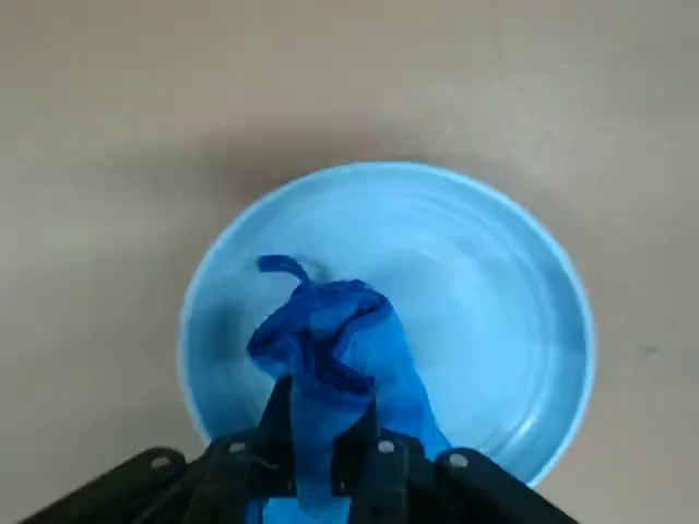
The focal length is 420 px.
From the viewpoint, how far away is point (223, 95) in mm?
199

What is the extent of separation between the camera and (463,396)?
0.221 metres

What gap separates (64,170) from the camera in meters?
0.212

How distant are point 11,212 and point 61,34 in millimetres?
93

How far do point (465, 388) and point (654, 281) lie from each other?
0.108 meters

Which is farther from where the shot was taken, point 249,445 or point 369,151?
point 369,151

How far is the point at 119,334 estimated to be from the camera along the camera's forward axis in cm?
23.2

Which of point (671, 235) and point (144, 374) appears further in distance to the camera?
point (144, 374)

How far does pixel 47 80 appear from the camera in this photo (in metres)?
0.202

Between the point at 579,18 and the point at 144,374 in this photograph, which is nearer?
the point at 579,18

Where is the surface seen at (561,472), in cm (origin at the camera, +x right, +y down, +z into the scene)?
(11.8, 11.7, 23.7)

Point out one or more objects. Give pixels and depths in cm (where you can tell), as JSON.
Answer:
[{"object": "deep blue cloth", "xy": [328, 349]}, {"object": "light blue plastic plate", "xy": [481, 306], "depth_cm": 20.8}]

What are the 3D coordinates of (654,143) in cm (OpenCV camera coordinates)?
(14.0, -5.7, 19.4)

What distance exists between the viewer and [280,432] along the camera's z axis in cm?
10.9

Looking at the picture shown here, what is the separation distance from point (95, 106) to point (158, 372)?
0.468 ft

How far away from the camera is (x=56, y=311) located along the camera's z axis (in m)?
0.231

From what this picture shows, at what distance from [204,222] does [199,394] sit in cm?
8.8

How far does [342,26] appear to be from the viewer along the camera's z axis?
0.190m
